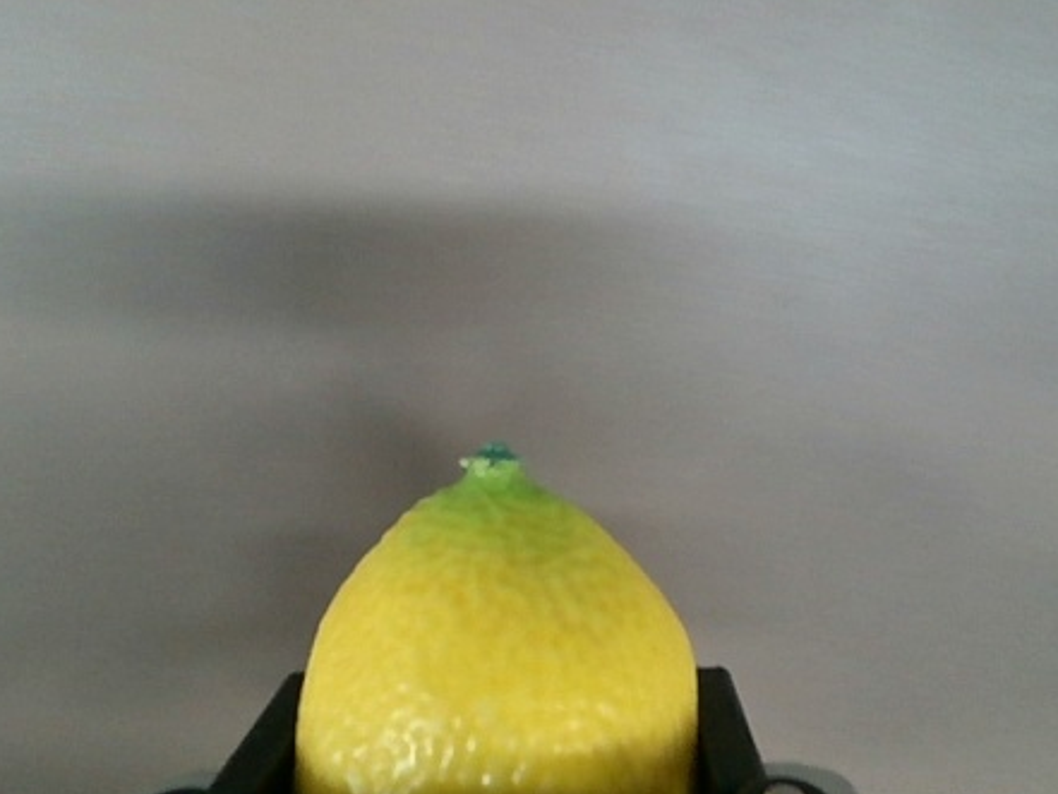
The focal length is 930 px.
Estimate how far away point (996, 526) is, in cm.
23.3
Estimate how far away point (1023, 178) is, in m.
0.218
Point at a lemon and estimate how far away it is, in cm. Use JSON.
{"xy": [497, 716], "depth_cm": 11.7}
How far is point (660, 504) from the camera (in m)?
0.236
